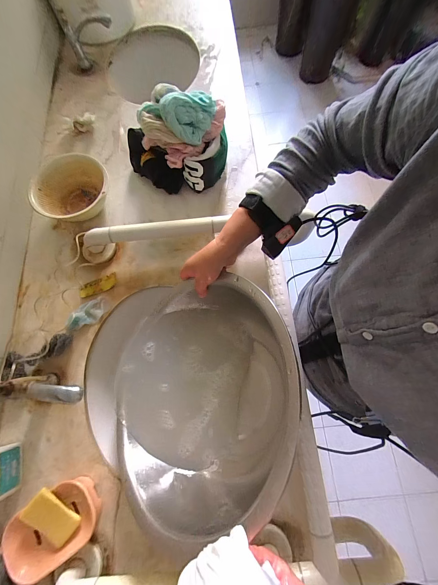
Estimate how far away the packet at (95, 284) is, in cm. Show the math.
Edge pixels: (79, 294), (116, 279)
Actual size ≈ 9.1 cm
Apparent size = √((116 - 79)² + (294 - 279)²) = 40 px
Focal length ≈ 240 px
Distance = focal length · actual size / apparent size = 240 · 9.1 / 40 = 54.6 cm
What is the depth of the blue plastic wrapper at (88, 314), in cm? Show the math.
Edge pixels: (66, 325), (105, 309)
Actual size ≈ 9.2 cm
Apparent size = √((105 - 66)² + (325 - 309)²) = 42 px
Distance = focal length · actual size / apparent size = 240 · 9.2 / 42 = 52.6 cm
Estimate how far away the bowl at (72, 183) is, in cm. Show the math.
Edge pixels: (29, 188), (106, 188)
Actual size ≈ 18.7 cm
Apparent size = 106 - 29 = 77 px
Distance = focal length · actual size / apparent size = 240 · 18.7 / 77 = 58.3 cm
